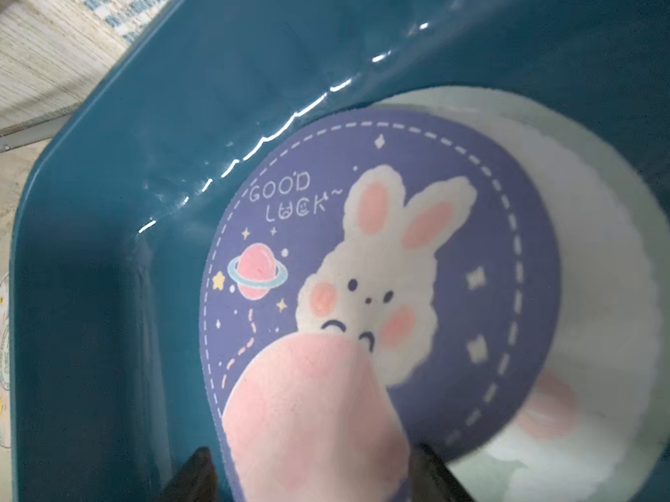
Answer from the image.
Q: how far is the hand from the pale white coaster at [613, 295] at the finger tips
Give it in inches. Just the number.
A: 4.2
